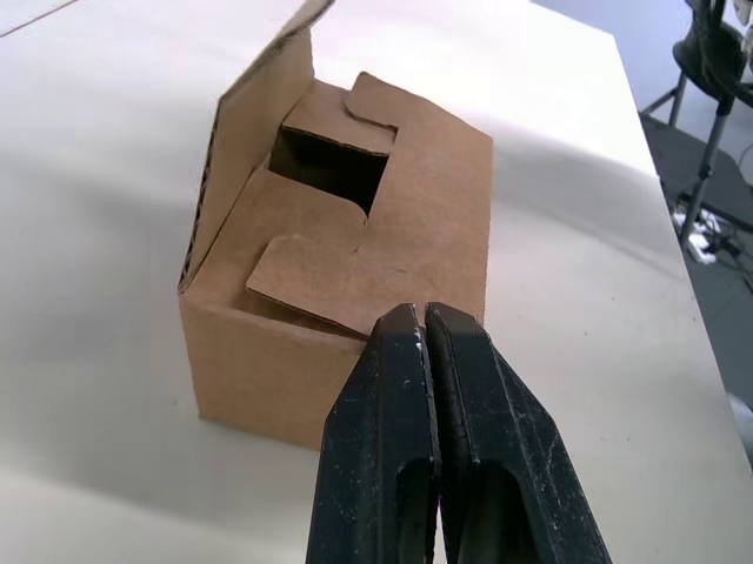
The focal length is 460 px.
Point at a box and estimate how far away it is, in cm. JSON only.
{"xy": [344, 206], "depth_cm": 12.1}
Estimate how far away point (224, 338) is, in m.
0.10
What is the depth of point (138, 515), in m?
0.12
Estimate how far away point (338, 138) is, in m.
0.14
